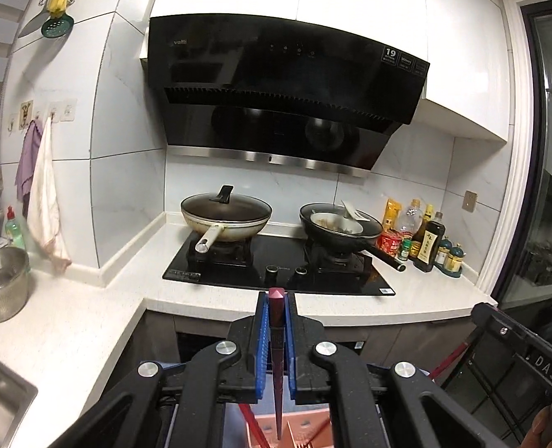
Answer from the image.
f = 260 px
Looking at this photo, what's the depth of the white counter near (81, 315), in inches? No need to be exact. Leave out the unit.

18

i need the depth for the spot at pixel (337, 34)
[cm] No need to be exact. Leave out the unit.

57

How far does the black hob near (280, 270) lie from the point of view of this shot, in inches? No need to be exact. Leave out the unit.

34

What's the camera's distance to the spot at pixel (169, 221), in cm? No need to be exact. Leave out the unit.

113

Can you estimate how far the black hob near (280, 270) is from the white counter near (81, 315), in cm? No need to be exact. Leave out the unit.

64

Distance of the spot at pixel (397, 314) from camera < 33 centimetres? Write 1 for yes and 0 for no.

0

